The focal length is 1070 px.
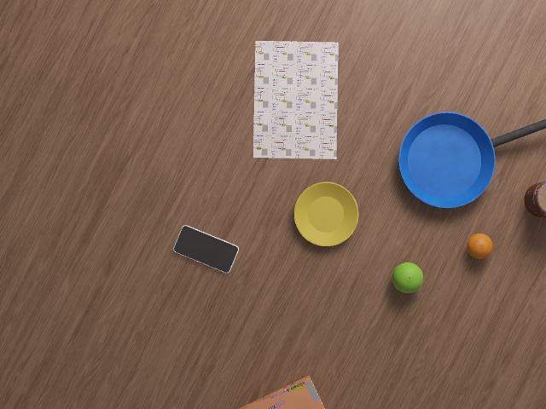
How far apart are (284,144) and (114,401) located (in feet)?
2.539

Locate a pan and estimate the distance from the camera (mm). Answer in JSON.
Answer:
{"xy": [451, 158], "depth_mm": 2688}

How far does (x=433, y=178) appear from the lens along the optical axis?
268.6 centimetres

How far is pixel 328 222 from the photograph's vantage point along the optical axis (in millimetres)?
2681

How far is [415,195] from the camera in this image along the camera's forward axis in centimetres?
264.3

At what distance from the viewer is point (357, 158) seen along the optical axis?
2.691 m

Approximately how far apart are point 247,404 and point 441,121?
2.824 feet

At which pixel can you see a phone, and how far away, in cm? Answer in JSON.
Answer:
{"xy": [206, 249], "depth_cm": 267.4}

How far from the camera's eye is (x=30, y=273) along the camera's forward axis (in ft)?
8.788

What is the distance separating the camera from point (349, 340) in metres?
2.675

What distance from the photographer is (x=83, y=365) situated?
2671 millimetres

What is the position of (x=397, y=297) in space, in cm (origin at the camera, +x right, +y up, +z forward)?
(31.4, -23.5, 267.9)

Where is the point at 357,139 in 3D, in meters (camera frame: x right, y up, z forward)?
(0.212, 0.165, 2.693)

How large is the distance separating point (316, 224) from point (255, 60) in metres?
0.445

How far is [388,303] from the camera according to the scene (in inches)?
105.45

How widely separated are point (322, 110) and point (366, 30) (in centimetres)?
23.3
